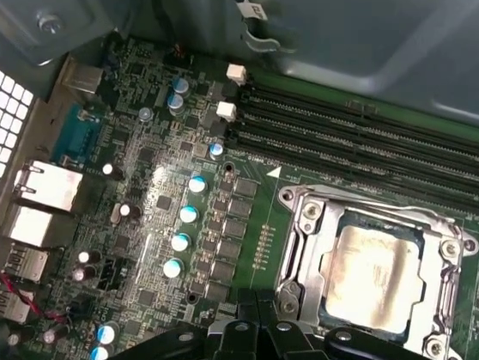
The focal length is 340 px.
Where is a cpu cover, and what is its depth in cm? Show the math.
Position in the image: (308, 248)
Edge pixels: (284, 252), (457, 291)
Span in the image = √((457 − 284)² + (291 − 252)²) = 177 px
Real span ≈ 8.4 cm
Depth = focal length × real span / span in the image = 340 × 8.4 / 177 = 16.1 cm
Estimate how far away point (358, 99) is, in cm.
18.1
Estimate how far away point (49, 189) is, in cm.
14.2
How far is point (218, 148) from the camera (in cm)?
16.8
